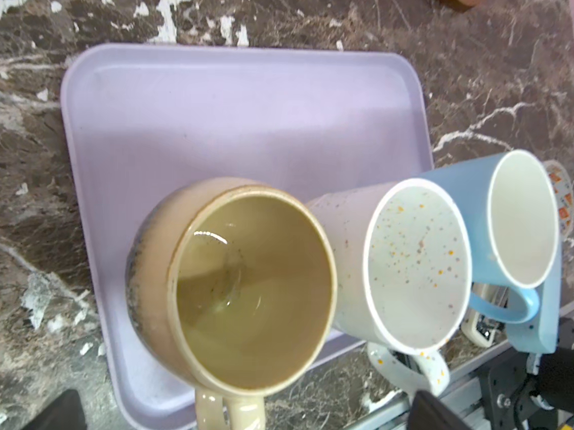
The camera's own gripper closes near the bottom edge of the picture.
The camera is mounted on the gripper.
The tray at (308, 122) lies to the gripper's right.
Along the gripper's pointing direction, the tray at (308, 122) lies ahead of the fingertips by 21.6cm.
